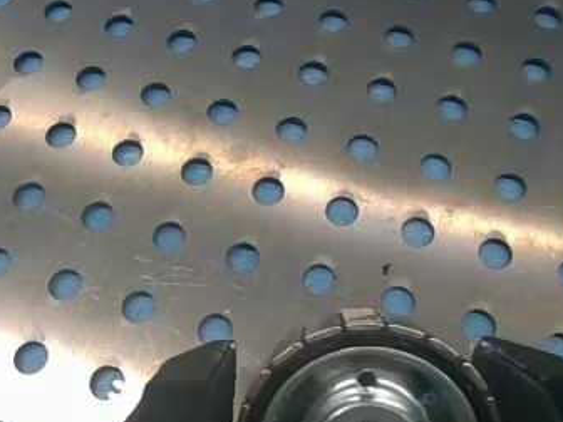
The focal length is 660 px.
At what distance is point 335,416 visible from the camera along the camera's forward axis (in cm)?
8.8

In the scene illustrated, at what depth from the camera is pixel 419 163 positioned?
0.487 feet

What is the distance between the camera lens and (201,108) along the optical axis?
155mm

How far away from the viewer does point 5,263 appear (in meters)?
0.14

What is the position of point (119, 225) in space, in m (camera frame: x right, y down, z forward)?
(-0.034, 0.003, 0.141)

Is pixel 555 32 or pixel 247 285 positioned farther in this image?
pixel 555 32

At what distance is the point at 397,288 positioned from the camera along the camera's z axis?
0.444 ft

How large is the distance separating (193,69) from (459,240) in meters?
0.07

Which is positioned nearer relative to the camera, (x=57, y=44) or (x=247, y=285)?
(x=247, y=285)

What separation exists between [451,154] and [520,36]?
0.130 feet

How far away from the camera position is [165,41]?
165 mm

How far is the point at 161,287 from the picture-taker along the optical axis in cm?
13.4

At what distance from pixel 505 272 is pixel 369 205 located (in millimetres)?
31

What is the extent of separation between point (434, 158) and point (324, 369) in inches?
2.87

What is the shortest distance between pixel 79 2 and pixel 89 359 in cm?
9.3

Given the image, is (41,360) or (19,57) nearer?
(41,360)

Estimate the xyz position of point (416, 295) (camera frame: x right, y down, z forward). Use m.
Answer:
(0.027, 0.017, 0.134)

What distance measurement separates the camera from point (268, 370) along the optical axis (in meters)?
0.09

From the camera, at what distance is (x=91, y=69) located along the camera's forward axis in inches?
6.33

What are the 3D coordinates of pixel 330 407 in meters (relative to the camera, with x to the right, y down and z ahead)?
(0.007, 0.027, 0.089)

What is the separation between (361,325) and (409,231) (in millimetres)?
53
